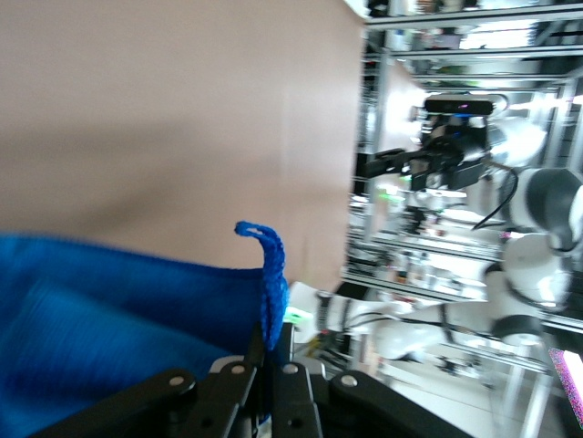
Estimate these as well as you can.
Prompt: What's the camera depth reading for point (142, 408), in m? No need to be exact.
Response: 0.10 m.

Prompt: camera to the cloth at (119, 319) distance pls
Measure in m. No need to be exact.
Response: 0.20 m.

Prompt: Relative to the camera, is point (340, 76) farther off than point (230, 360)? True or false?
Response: True.

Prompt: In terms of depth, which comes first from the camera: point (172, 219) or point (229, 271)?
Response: Point (229, 271).

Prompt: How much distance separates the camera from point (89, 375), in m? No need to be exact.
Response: 0.17 m.

